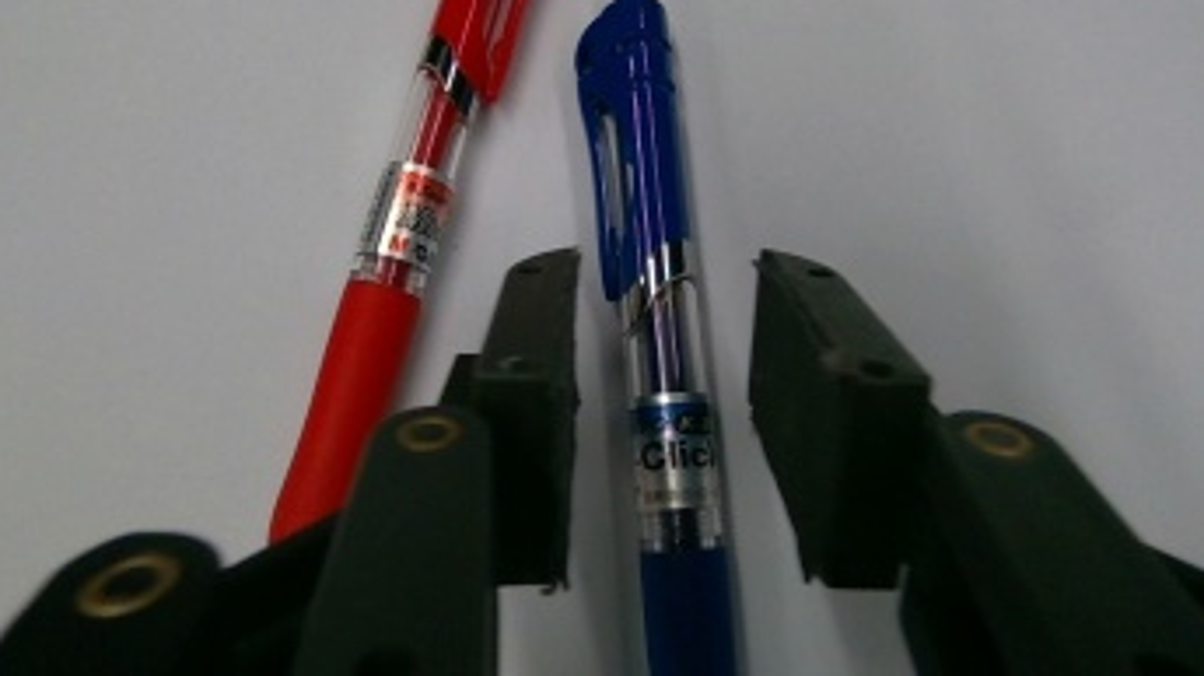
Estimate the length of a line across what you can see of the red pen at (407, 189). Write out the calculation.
Actual span ~ 1.1 cm
Opposite edges: (379, 180), (445, 203)
Span in the image = sqrt((445 - 379)**2 + (203 - 180)**2) = 70 px
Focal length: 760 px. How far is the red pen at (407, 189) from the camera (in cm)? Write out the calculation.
Depth = focal length * actual span / span in the image = 760 * 1.1 / 70 = 11.9 cm
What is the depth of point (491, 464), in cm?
6.6
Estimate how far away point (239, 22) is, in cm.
14.0
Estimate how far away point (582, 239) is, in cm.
12.4
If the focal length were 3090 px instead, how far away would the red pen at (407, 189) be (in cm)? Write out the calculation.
Depth = focal length * actual span / span in the image = 3090 * 1.1 / 70 = 48.6 cm
